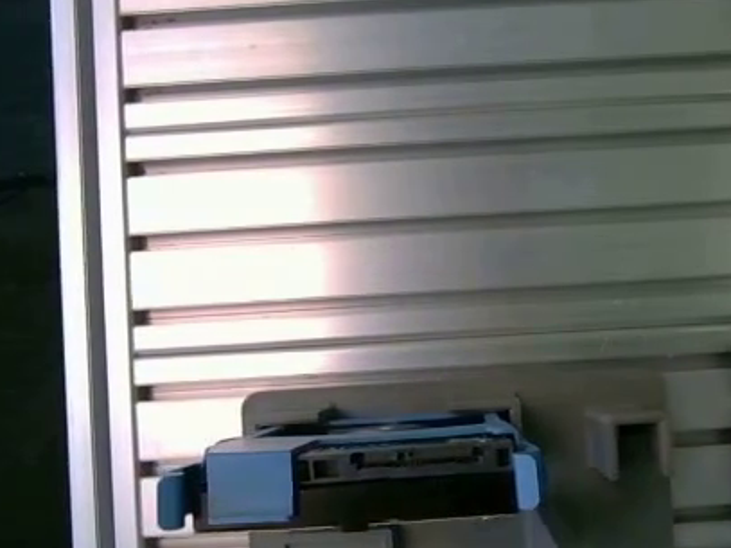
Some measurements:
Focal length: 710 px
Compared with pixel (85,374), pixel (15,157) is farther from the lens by 0.913 meters.
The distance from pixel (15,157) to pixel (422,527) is 1.183 meters.
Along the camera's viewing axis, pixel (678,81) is 0.367 meters out.
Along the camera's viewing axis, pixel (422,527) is 0.350 meters out.
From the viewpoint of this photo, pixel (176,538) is 0.375 meters away.
